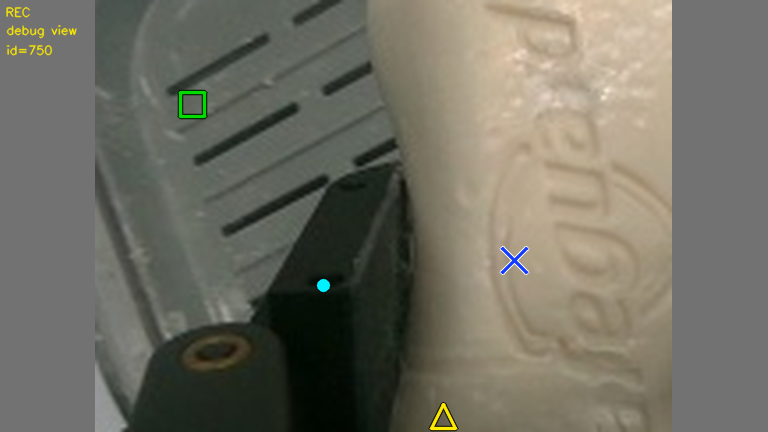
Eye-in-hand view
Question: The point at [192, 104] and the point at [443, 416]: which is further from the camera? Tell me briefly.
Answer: Looks like the point at [192, 104].

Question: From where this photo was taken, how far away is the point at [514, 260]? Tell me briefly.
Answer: Looks like 0.081 m.

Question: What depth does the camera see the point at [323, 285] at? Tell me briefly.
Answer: Approximately 0.076 m.

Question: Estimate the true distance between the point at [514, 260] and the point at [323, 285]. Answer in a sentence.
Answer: My estimate is 0.020 m.

